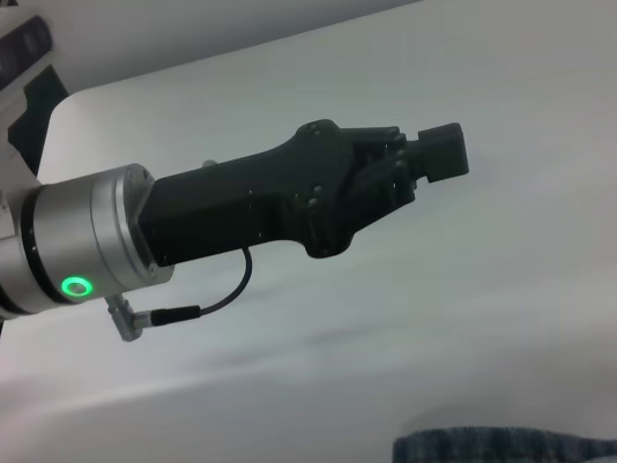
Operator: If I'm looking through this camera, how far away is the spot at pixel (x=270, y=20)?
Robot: 62.6 centimeters
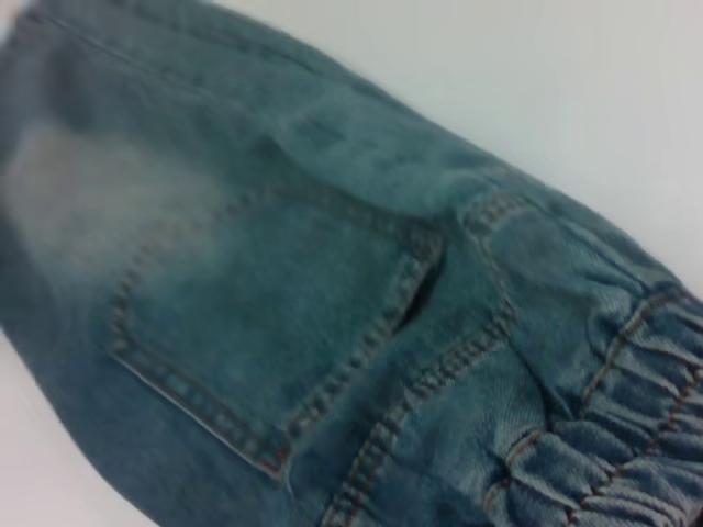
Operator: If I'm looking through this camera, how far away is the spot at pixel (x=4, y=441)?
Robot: 31.0 centimeters
